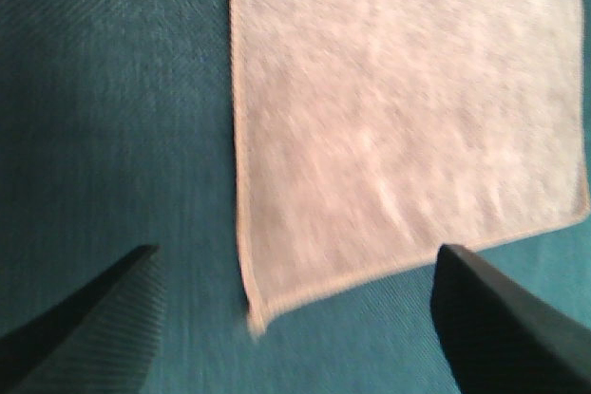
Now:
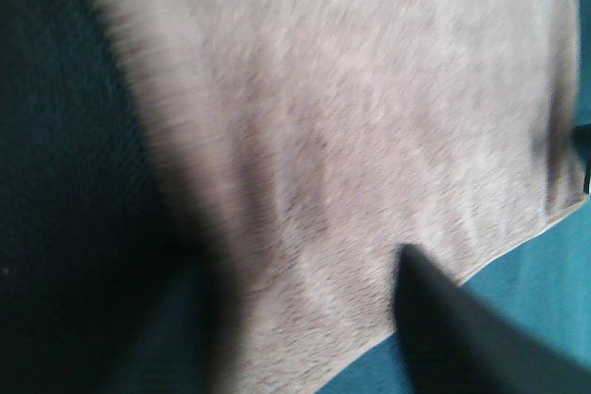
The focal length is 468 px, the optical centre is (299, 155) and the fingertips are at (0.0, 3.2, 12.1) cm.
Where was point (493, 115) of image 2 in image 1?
[517, 124]
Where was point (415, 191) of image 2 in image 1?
[457, 162]
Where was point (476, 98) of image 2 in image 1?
[503, 108]
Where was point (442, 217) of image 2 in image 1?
[476, 188]
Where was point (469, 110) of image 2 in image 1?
[498, 116]
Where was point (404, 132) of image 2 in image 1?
[449, 119]
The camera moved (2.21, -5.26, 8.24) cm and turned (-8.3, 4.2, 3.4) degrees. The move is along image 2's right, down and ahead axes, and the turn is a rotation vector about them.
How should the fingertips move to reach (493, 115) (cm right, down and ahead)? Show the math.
Same point in image 1: (517, 124)
Lens distortion: small
Without the rotation = (517, 124) rotated by (8.3, -4.2, -3.4) degrees = (477, 45)
Shift in y = 45 - 115 = -70 px
Pixels from centre = 45 - 155 = -110 px
Depth = (focal length × move down - pixels from centre × move ahead) / shift = (468 × (-5.26) - (-110) × 8.24) / (-70) = (-2461.68 - (-906.4)) / (-70) = -1555.28 / (-70) = 22.2 cm
Right of the camera = (x - centre x) × depth / focal length = (493 - 299) × 22.2 / 468 = 9.2 cm
Down from the camera = (y - centre y) × depth / focal length = (115 - 155) × 22.2 / 468 = -1.9 cm
Offset = (right, down, depth) - fingertips = (9.2, -1.9, 22.2) - (0.0, 3.2, 12.1) = (9.2, -5.1, 10.1) cm
Between the fingers? no
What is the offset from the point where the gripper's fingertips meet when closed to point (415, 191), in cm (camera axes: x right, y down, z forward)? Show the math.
Same point in image 1: (457, 162)
Lens distortion: small
Without the rotation = (457, 162) rotated by (8.3, -4.2, -3.4) degrees = (419, 86)
Shift in y = 86 - 191 = -105 px
Pixels from centre = 86 - 155 = -69 px
Depth = (focal length × move down - pixels from centre × move ahead) / shift = (468 × (-5.26) - (-69) × 8.24) / (-105) = (-2461.68 - (-568.56)) / (-105) = -1893.12 / (-105) = 18.0 cm
Right of the camera = (x - centre x) × depth / focal length = (415 - 299) × 18.0 / 468 = 4.5 cm
Down from the camera = (y - centre y) × depth / focal length = (191 - 155) × 18.0 / 468 = 1.4 cm
Offset = (right, down, depth) - fingertips = (4.5, 1.4, 18.0) - (0.0, 3.2, 12.1) = (4.5, -1.8, 5.9) cm
Between the fingers? no
